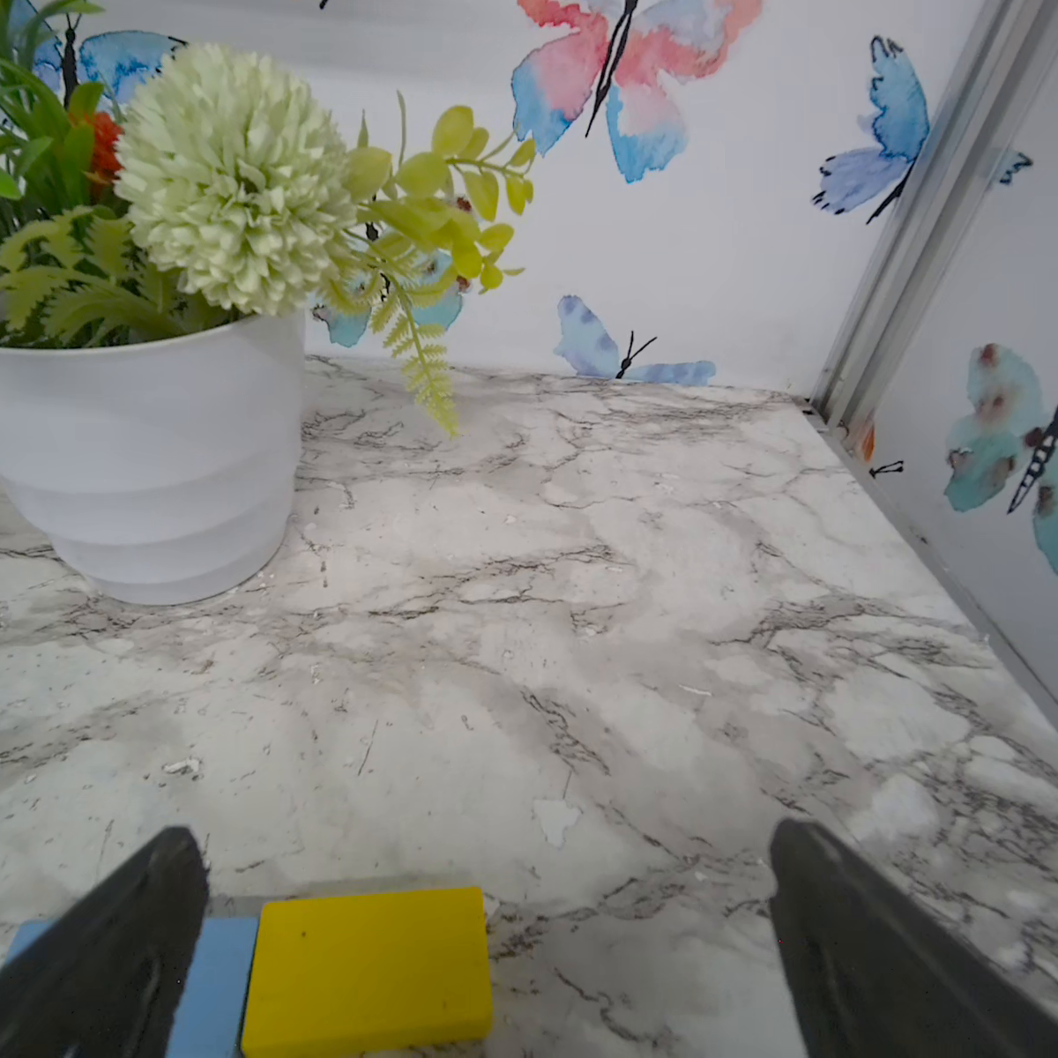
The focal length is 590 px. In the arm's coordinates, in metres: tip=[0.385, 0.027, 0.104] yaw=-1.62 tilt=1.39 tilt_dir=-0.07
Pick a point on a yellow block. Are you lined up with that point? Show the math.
Yellow block: pixel (366, 972)
Where the gripper would land, going straight down: (450, 1030)
Error right in the image ≈ -0.022 m
Error up in the image ≈ 0.011 m
Image right, in the arm's axes = (cos(yaw), sin(yaw)) = (cos(-1.62), sin(-1.62)) = (-0.049, -0.999)
Image up, in the arm's axes = (-sin(yaw), cos(yaw)) = (0.999, -0.049)
Move = error right · image right + error up · image up = -0.022 · (-0.049, -0.999) + 0.011 · (0.999, -0.049) = (0.012, 0.021) m
Target = tip + move = (0.385, 0.027) + (0.012, 0.021) = (0.397, 0.048) m
Distance to move = √(0.012² + 0.021²) = 0.024 m
Lined up (within 0.02 m)? 0.024 ≥ 0.02, so no
